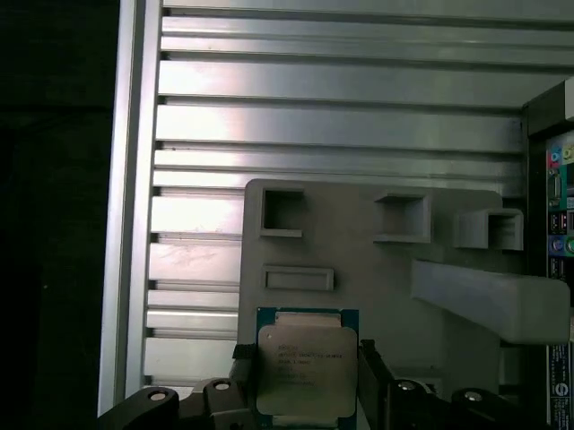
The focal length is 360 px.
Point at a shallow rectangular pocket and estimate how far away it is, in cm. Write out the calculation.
Location: (298, 279)
Edges: (265, 276), (334, 280)
Size in the image = √((334 - 265)² + (280 - 276)²) = 69 px
Real size ≈ 5.5 cm
Depth = focal length · real size / size in the image = 360 · 5.5 / 69 = 28.7 cm
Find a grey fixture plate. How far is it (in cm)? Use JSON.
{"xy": [377, 279], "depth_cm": 29.5}
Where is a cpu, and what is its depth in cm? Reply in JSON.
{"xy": [306, 365], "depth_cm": 15.1}
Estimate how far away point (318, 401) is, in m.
0.15
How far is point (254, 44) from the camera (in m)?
0.31
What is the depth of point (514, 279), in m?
0.16
